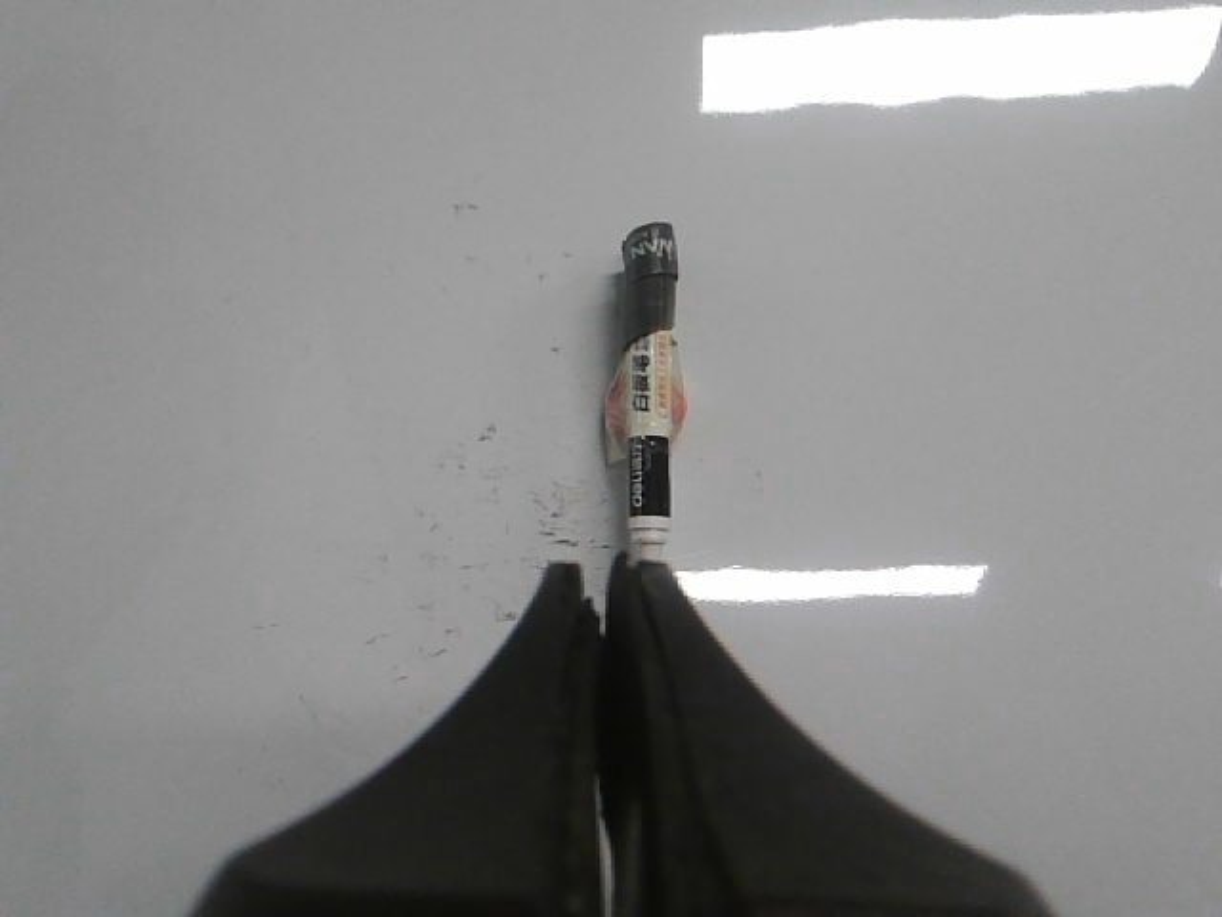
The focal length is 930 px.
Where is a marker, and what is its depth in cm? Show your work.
Pixel: (646, 402)
Endpoints: (611, 391), (682, 391)
Apparent size = 682 − 611 = 71 px
Physical size ≈ 2.5 cm
Distance from the camera = focal length × physical size ÷ apparent size = 930 × 2.5 ÷ 71 = 32.7 cm
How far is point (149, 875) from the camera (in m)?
0.314
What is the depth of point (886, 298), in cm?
36.1
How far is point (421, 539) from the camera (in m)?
0.340
